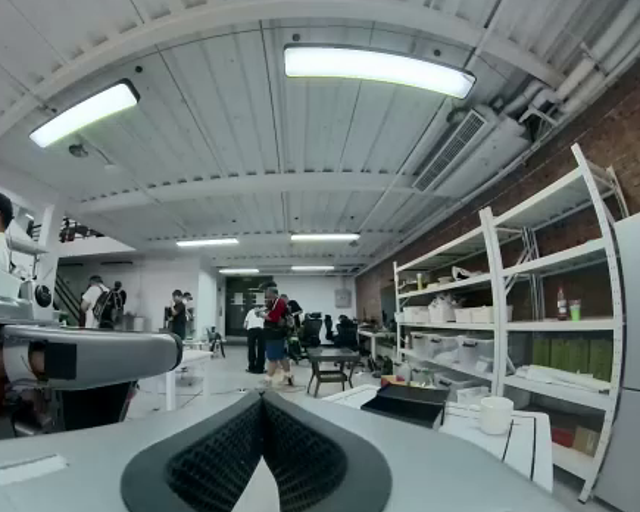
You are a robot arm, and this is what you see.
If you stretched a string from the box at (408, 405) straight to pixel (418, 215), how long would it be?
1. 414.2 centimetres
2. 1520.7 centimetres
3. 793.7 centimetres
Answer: 1
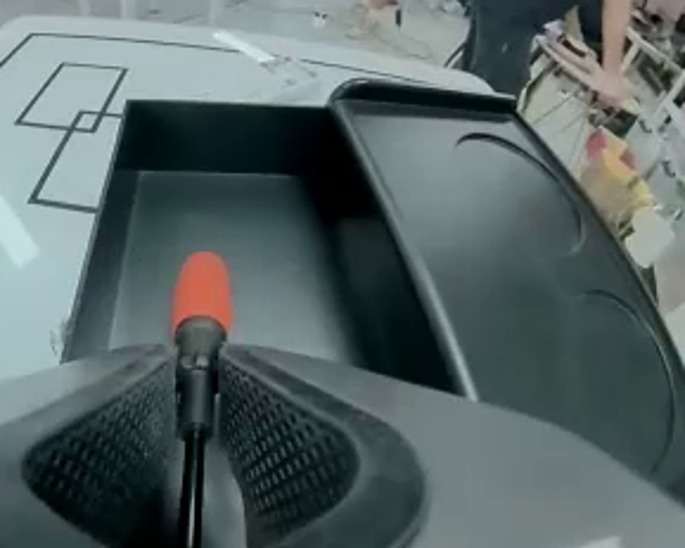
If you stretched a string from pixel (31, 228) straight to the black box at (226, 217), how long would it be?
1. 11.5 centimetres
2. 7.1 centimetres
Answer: 1
